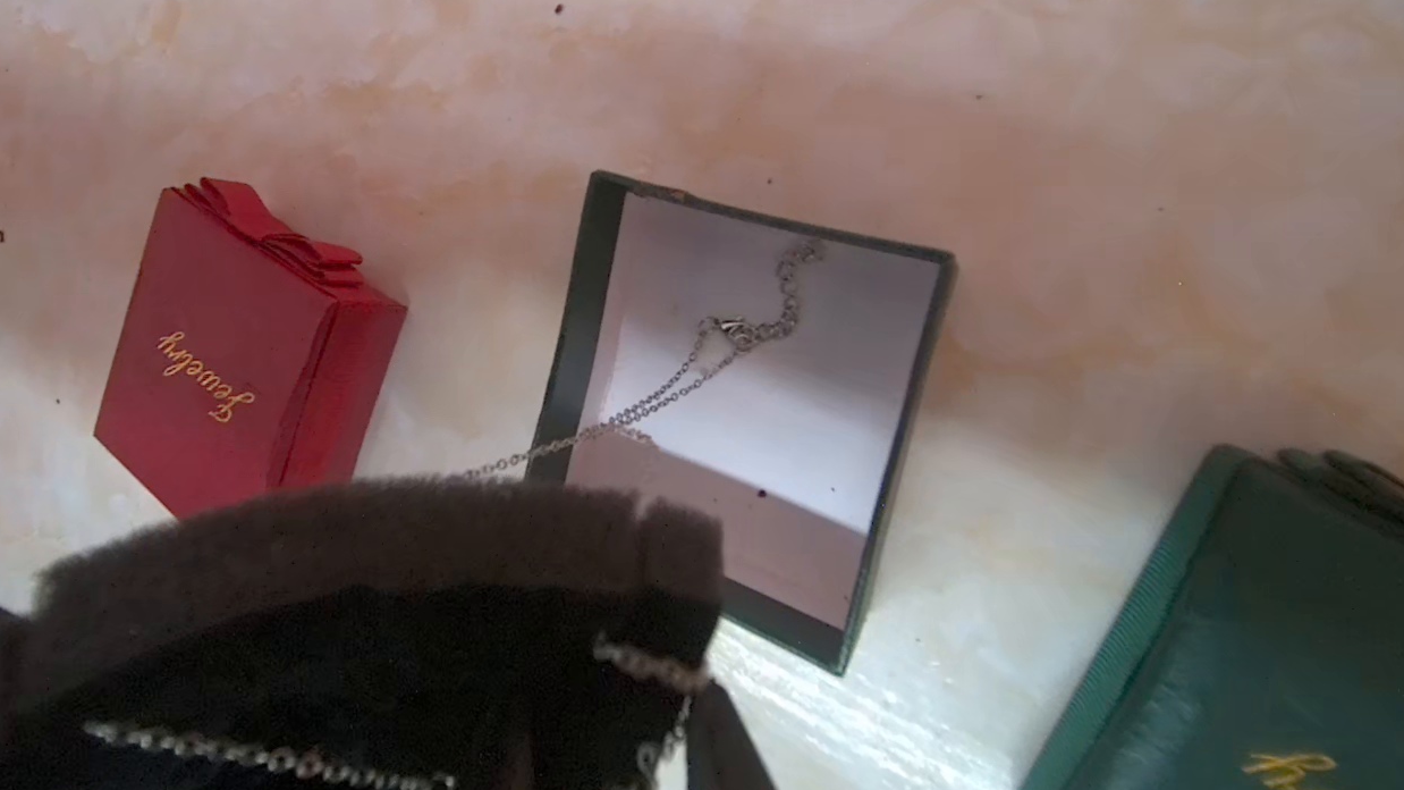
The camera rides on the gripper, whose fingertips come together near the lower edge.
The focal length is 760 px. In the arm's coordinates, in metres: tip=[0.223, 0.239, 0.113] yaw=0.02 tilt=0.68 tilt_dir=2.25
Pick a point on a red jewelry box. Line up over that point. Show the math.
Red jewelry box: at (253, 347)
Spot straight below the gripper: (788, 546)
Offset right in the picture ≈ -0.146 m
Offset up in the picture ≈ 0.043 m
Picture right, in the arm's axes = (cos(yaw), sin(yaw)) = (cos(0.02), sin(0.02)) = (1.000, 0.020)
Picture up, in the arm's axes = (-sin(yaw), cos(yaw)) = (-0.020, 1.000)
Move = offset right × picture right + offset up × picture up = -0.146 × (1.000, 0.020) + 0.043 × (-0.020, 1.000) = (-0.147, 0.040) m
New position = tip + move = (0.223, 0.239) + (-0.147, 0.040) = (0.076, 0.279) m
Length of the move = √((-0.147)² + 0.040²) = 0.152 m
Lined up already (within 0.02 m)? 0.152 ≥ 0.02, so no
